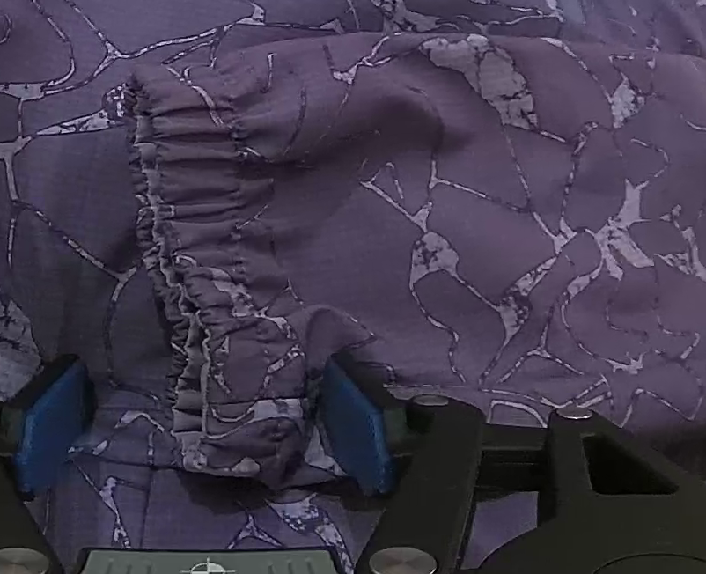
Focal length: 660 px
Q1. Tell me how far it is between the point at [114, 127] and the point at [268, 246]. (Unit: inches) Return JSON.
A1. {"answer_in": 1.6}

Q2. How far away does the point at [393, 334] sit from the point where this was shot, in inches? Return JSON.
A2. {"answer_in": 5.8}

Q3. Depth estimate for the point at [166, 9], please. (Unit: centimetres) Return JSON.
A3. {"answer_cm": 14.9}

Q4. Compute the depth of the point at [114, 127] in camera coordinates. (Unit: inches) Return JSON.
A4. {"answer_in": 5.1}

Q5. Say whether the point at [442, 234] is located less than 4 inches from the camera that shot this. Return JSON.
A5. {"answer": false}

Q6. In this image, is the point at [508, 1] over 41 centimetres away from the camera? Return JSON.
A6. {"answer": false}

